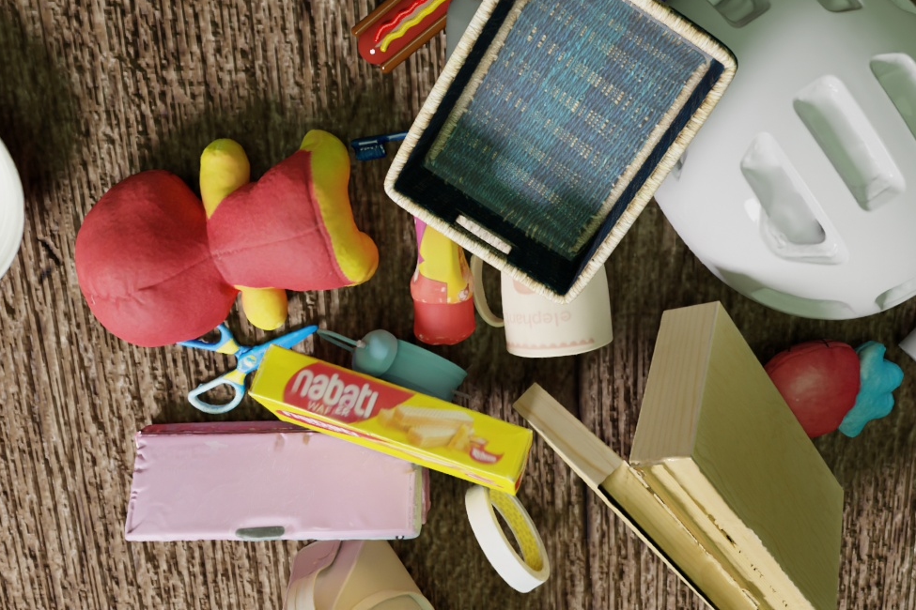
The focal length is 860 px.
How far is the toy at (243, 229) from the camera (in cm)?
63.0
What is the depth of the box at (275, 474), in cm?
68.6
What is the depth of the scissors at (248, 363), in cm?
69.5
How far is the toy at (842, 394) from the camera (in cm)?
69.0
